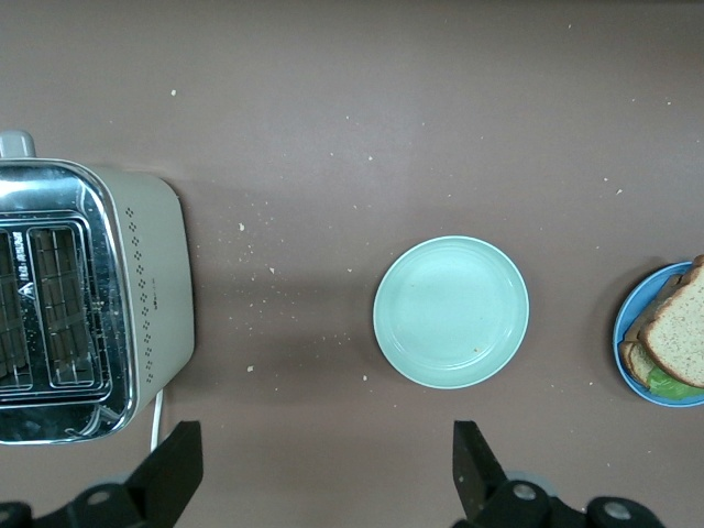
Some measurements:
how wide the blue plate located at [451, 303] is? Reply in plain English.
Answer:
Measured across, the blue plate located at [451, 303] comes to 20.1cm.
